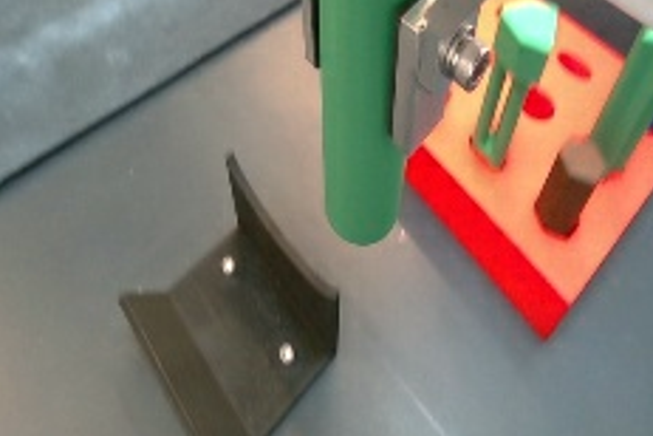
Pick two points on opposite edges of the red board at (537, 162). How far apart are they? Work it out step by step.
Actual size ≈ 23.5 cm
Endpoints: (472, 253), (616, 54)
Apparent size = √((616 - 472)² + (253 - 54)²) = 246 px
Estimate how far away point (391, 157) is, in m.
0.161
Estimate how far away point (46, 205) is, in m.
0.392
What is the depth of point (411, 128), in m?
0.137
